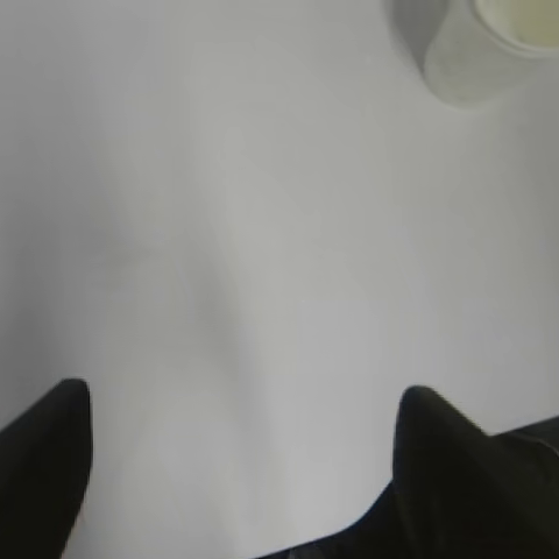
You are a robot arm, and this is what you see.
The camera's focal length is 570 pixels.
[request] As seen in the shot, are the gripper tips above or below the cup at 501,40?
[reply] In the shot, the gripper tips are below the cup at 501,40.
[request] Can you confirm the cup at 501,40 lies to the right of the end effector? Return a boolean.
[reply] true
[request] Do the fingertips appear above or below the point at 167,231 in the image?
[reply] In the image, the fingertips are below the point at 167,231.
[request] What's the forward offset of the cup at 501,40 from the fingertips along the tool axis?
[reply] Looks like 21.0 centimeters.
